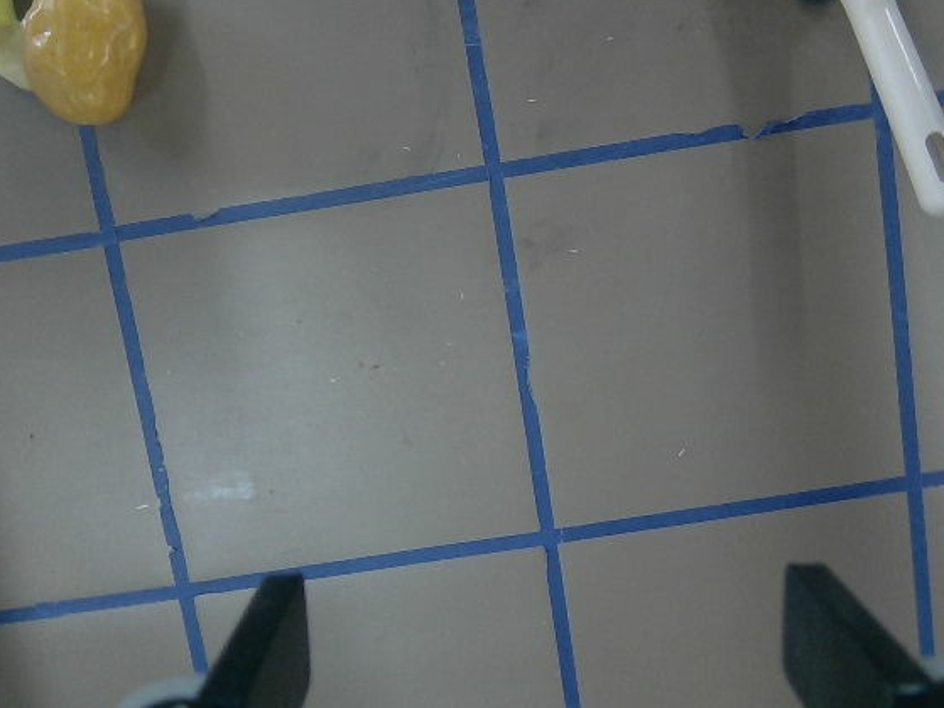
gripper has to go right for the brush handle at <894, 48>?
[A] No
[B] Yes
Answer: [B] Yes
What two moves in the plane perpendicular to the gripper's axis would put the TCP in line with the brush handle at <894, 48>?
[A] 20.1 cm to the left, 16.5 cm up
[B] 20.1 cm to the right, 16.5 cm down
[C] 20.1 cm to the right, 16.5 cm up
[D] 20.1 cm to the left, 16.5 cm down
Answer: [C] 20.1 cm to the right, 16.5 cm up
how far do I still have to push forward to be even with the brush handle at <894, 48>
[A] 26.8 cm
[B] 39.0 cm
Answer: [A] 26.8 cm
